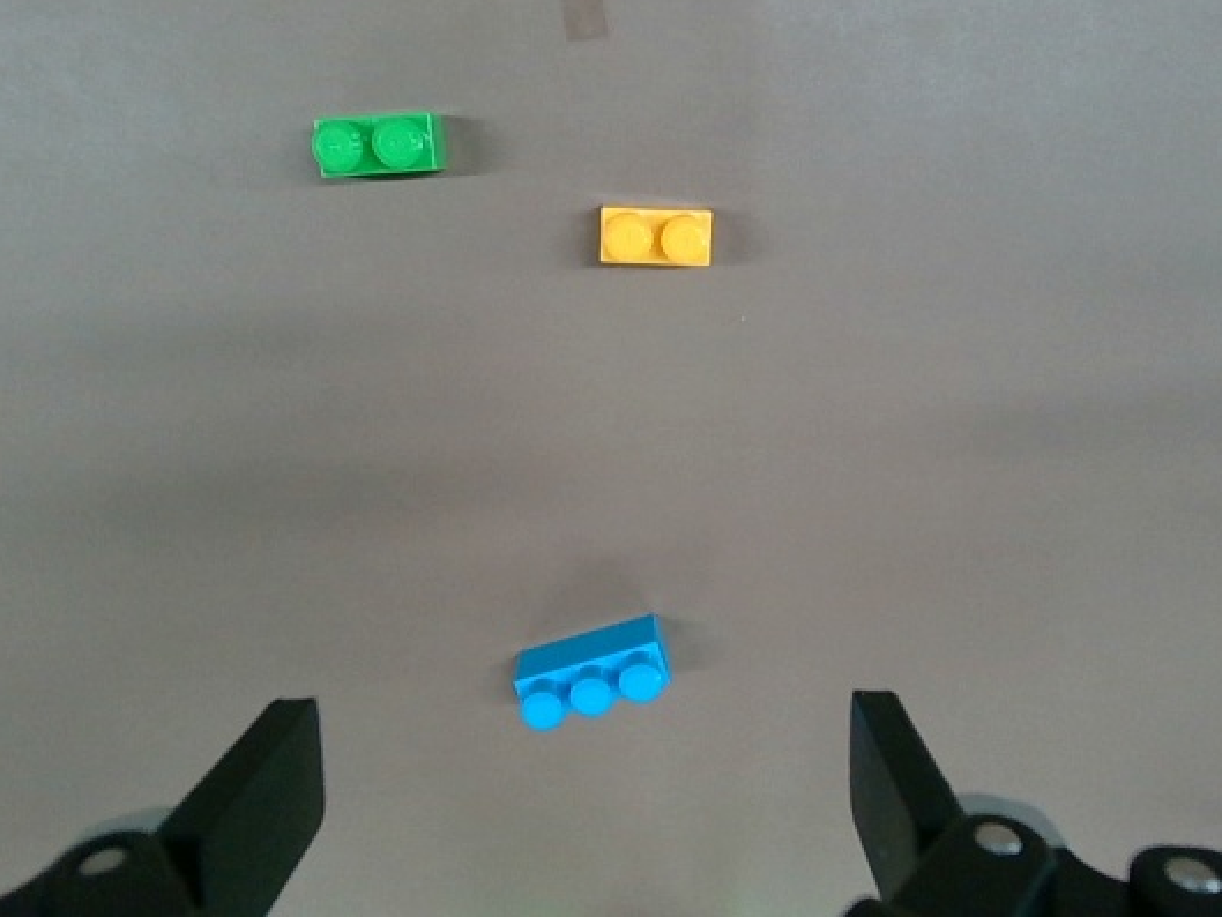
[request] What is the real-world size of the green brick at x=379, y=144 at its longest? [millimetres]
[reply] 69
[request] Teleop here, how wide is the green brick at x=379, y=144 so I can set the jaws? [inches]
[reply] 1.3
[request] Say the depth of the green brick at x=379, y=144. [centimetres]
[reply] 47.4
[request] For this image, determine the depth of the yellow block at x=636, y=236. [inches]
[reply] 19.5
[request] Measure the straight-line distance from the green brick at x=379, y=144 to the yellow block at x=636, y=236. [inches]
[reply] 5.7
